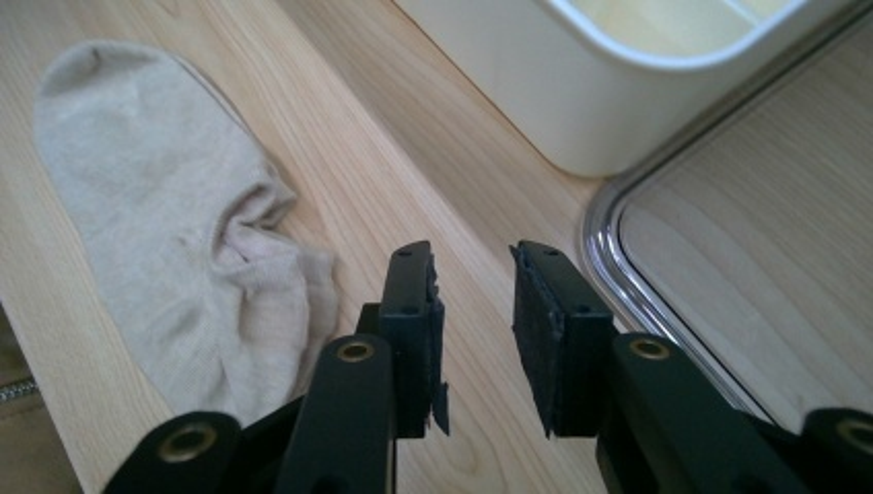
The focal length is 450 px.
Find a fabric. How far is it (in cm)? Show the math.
Pixel: (219, 293)
Endpoints: (95, 275), (272, 167)
Size in pixels = √((272 − 95)² + (275 − 167)²) = 207 px
True size ≈ 8.5 cm
Distance = focal length × true size ÷ size in pixels = 450 × 8.5 ÷ 207 = 18.5 cm
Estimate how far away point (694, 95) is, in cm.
13.2
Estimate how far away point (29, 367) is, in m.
0.17
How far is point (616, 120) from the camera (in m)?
0.14
